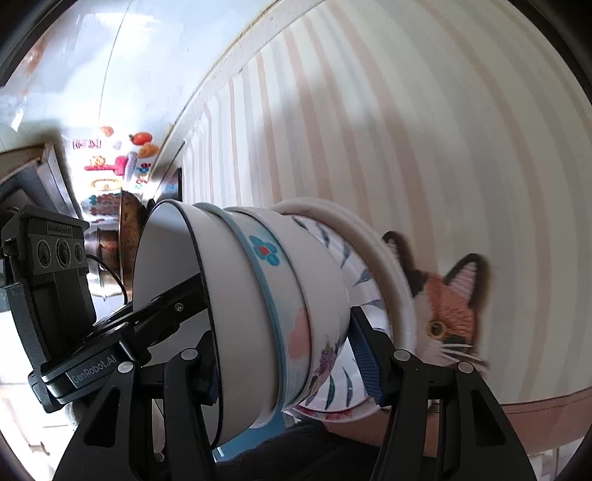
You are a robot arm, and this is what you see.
Given the point at <254, 413> and the point at <446, 304>, return the one closer to the camera.
=> The point at <254, 413> is the nearer one.
Given the point at <287, 123> and the point at <197, 195>, return the one closer to the camera.
=> The point at <287, 123> is the nearer one.
Given the point at <239, 295> and the point at <431, 356>, return the one closer to the camera.
=> The point at <239, 295> is the nearer one.
What's the distance to the point at <204, 255> from the camera position?
=> The camera is 7.2 cm from the point at <204, 255>.
Measure how far the point at <446, 304> and the point at <197, 195> are from each other.
=> Estimated: 41.8 cm.
Estimate how far the point at <287, 123> lies from the point at <431, 356> in the physical scene.
=> I'd say 25.9 cm.
